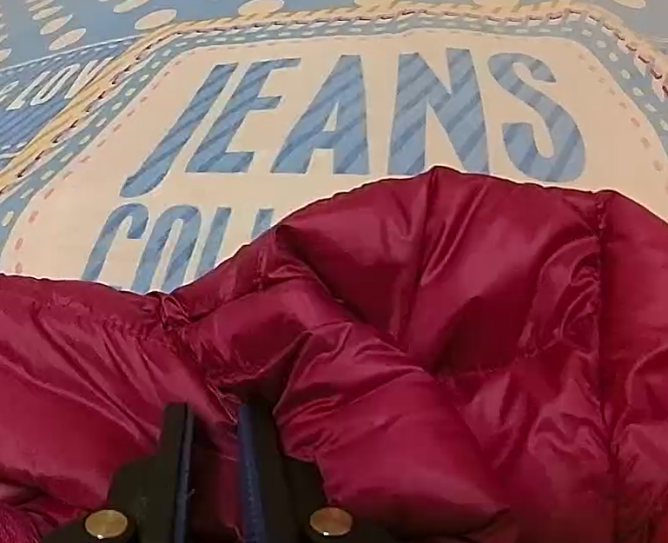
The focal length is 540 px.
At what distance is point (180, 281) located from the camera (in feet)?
0.50

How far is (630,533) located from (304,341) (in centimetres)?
7.4

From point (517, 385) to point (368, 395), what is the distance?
0.03 m

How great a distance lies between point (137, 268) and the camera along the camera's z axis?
158 millimetres

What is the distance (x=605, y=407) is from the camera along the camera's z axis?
0.09 meters

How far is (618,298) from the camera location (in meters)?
0.10

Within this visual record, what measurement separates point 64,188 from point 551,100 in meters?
0.20

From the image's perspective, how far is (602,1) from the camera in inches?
10.96

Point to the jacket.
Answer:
(507, 342)

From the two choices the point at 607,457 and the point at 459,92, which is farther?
the point at 459,92

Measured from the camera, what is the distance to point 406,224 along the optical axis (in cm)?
11.2

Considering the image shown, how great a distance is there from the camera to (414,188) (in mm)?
116

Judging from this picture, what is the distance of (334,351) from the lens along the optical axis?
0.10 metres

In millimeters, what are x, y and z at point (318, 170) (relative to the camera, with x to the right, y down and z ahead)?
(-5, -34, 180)

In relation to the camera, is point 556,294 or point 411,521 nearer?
point 411,521

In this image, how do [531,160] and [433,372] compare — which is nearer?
[433,372]

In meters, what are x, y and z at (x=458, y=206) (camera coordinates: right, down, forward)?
(0.027, -0.014, 0.114)

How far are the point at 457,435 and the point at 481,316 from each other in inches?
1.02
